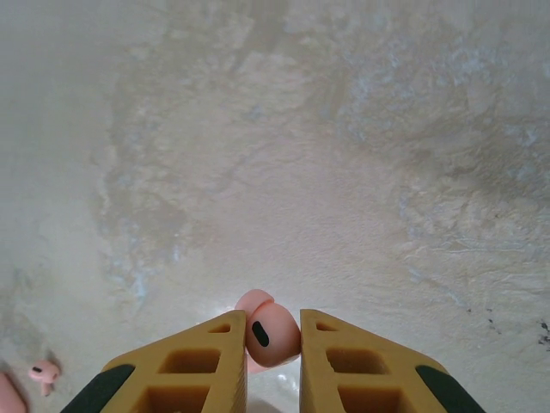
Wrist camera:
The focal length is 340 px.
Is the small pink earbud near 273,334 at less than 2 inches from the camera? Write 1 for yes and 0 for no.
0
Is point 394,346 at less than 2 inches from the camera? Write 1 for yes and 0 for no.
0
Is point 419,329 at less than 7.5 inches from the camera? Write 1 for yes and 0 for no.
1
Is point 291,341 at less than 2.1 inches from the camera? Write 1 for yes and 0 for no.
0
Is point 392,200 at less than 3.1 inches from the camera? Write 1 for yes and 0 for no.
0
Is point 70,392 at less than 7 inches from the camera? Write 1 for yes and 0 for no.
0
